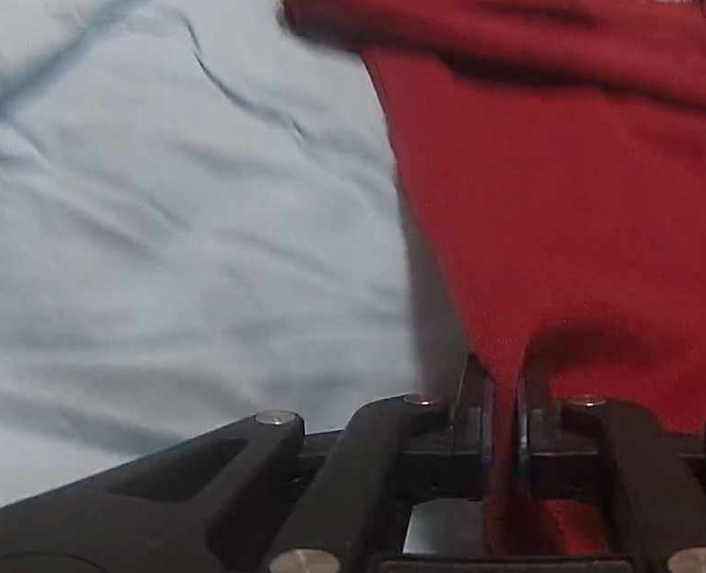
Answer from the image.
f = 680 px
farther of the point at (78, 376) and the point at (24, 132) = the point at (24, 132)
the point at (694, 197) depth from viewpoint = 27.9 cm
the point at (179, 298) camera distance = 22.3 cm
